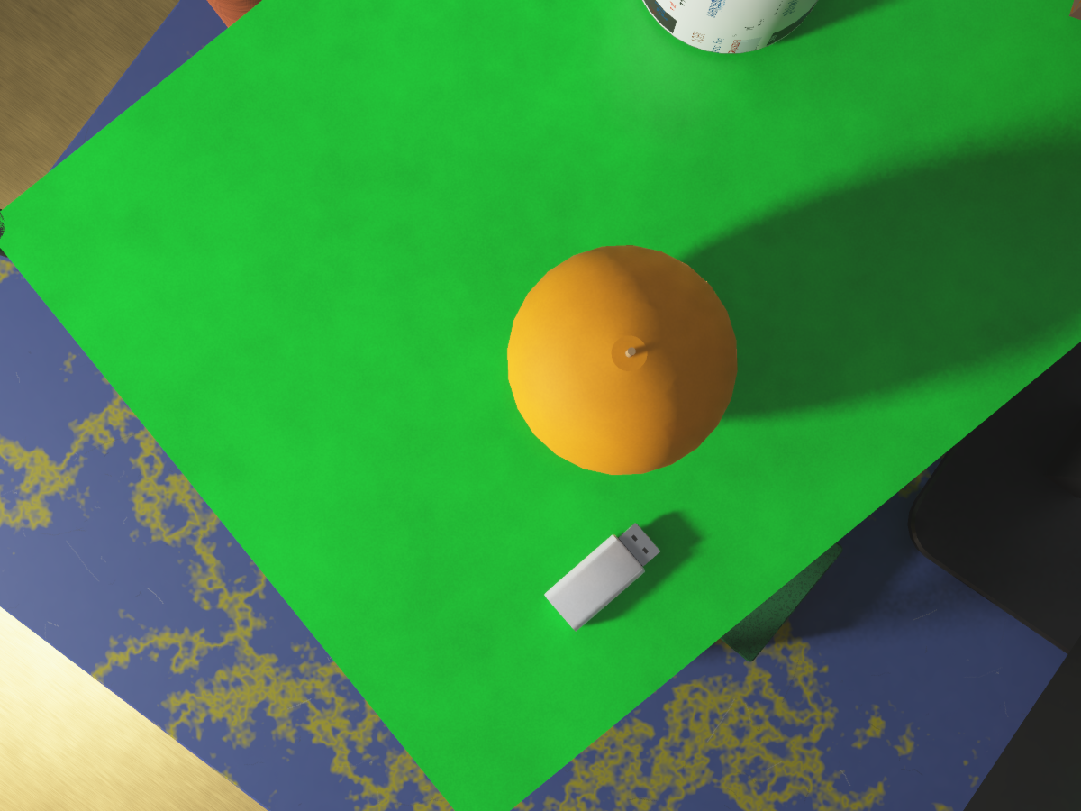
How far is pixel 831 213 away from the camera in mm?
457

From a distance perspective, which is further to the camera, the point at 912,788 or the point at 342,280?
the point at 912,788

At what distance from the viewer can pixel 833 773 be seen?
0.750 m

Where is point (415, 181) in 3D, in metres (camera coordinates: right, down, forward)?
(-0.047, -0.085, 0.457)

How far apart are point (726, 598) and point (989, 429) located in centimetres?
36.4

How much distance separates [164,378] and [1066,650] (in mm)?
572

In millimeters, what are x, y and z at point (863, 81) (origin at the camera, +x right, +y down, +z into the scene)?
(123, -123, 458)

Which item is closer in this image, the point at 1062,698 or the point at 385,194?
the point at 385,194

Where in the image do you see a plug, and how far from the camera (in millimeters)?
[602,576], 446 millimeters

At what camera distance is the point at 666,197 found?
45.7 cm

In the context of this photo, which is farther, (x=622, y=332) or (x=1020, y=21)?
(x=1020, y=21)

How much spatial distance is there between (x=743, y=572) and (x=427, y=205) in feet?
0.602

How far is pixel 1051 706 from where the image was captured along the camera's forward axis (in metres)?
0.621

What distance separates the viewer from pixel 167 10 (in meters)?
1.713

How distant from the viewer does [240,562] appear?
2.473ft

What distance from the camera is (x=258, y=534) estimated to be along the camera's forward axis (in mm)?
454

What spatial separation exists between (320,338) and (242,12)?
31.1 cm

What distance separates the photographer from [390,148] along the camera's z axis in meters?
0.457
